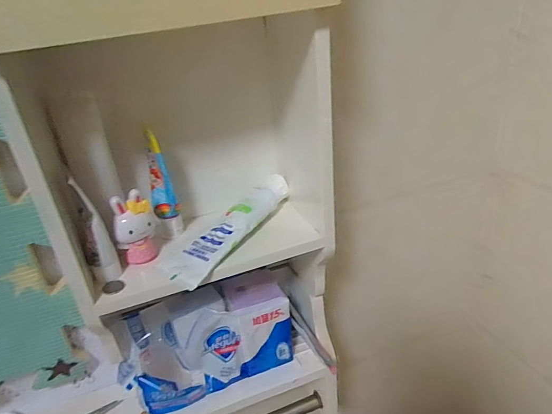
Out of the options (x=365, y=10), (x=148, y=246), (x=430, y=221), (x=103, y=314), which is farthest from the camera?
(x=430, y=221)

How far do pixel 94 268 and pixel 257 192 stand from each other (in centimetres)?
17.4

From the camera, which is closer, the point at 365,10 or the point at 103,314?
the point at 103,314

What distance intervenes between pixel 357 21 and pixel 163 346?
44.6cm

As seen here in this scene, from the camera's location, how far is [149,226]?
351 mm

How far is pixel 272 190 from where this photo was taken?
43.1 centimetres

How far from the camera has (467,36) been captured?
49.7 cm

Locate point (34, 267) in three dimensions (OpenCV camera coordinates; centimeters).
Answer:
(-23.9, 6.0, 37.9)

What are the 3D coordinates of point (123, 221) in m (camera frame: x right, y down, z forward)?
(-0.136, 0.013, 0.345)

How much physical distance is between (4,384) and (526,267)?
71.5 cm

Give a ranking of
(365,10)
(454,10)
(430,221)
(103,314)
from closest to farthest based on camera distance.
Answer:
(103,314) < (365,10) < (454,10) < (430,221)

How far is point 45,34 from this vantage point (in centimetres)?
22.0

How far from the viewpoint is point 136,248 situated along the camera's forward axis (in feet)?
1.179

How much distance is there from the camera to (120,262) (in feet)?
1.173

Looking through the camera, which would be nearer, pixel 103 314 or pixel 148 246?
pixel 103 314

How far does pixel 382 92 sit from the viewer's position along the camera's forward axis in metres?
0.485

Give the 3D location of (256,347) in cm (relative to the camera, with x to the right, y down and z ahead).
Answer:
(-2.3, 16.1, 44.9)

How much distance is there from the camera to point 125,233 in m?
0.344

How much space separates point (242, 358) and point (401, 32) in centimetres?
41.9

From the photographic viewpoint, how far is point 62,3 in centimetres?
21.7

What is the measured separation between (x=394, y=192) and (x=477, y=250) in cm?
20.4

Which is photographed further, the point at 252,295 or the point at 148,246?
the point at 252,295

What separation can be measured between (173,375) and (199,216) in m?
0.220
